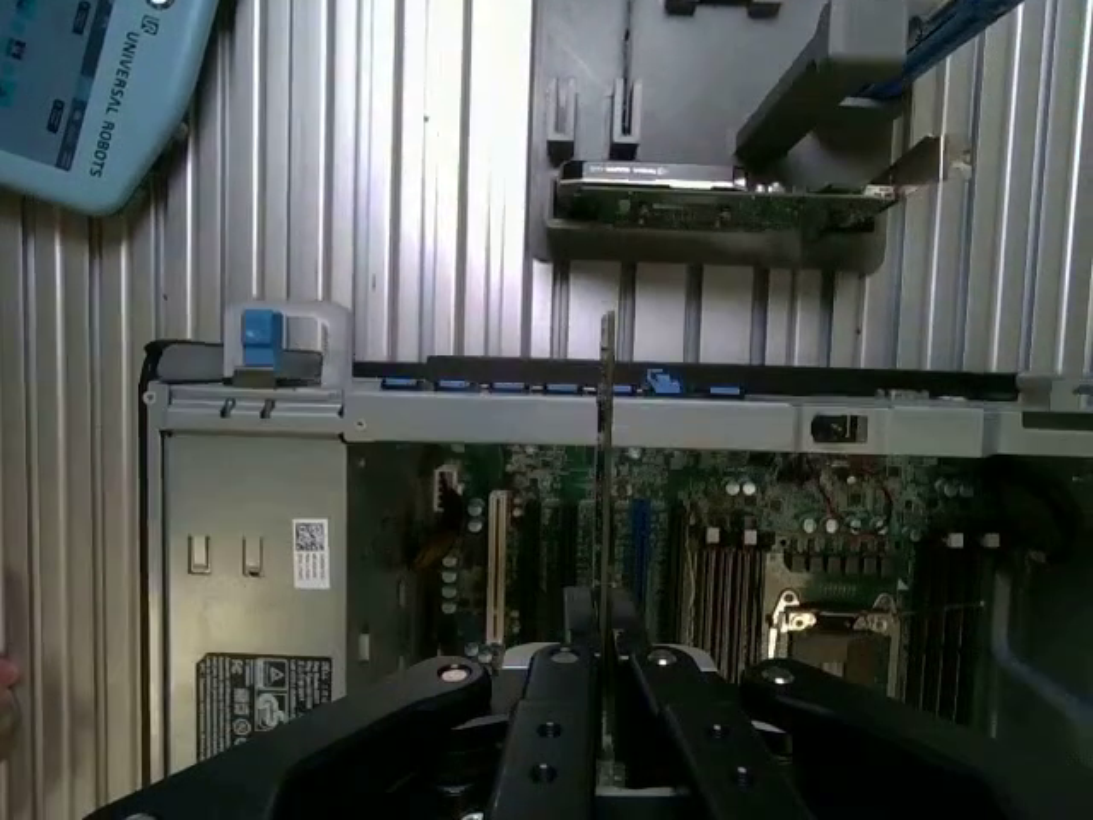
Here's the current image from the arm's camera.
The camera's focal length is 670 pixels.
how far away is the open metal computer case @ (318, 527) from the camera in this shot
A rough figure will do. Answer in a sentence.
Along the camera's viewing axis, the open metal computer case @ (318, 527) is 24 centimeters out.
